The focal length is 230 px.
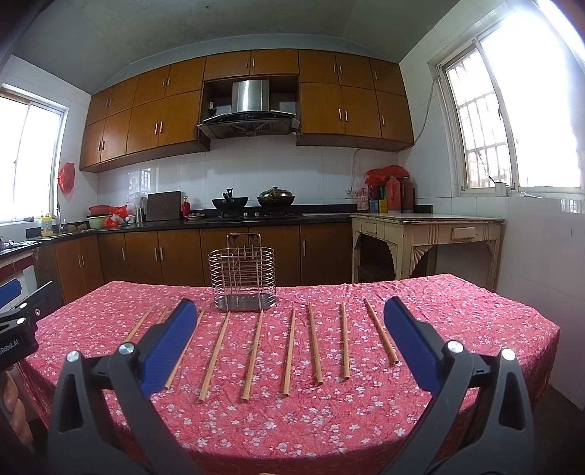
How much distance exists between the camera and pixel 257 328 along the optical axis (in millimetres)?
395

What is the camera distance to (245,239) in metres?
1.617

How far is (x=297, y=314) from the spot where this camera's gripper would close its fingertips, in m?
0.357

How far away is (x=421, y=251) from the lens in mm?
876

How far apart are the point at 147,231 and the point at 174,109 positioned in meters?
1.131

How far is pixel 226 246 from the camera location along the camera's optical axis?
1.611 metres

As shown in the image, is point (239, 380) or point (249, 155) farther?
point (249, 155)

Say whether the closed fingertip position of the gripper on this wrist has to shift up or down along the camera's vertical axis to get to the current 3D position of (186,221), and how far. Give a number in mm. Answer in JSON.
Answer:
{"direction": "up", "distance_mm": 185}

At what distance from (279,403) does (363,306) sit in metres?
0.332

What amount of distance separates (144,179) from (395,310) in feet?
8.617

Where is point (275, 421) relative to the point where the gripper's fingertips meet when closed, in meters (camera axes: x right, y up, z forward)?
(-0.019, -0.166, 0.059)

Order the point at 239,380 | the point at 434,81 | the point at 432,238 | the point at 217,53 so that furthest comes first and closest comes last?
the point at 217,53 > the point at 434,81 > the point at 432,238 > the point at 239,380

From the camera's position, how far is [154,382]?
2.40 inches

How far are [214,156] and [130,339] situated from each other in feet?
6.788

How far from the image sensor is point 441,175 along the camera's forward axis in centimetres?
149.9

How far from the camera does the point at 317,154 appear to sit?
212.0cm

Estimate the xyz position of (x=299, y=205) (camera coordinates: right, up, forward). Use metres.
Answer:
(0.075, 0.324, 2.168)

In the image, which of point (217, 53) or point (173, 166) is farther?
point (173, 166)

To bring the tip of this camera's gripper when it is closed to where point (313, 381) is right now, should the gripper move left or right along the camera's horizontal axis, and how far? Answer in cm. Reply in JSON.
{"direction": "right", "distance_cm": 2.8}

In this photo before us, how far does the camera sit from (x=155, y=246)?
1563 millimetres

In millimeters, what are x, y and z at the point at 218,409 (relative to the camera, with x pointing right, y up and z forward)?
(-87, -202, 199)

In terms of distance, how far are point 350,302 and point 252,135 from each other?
6.380ft

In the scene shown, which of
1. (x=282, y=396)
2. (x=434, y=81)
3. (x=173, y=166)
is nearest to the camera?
(x=282, y=396)

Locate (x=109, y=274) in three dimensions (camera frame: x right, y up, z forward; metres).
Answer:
(-1.705, -0.333, 1.564)

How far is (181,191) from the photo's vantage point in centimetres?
206.5

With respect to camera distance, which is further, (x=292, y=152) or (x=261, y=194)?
(x=292, y=152)

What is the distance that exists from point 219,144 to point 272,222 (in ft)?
3.639
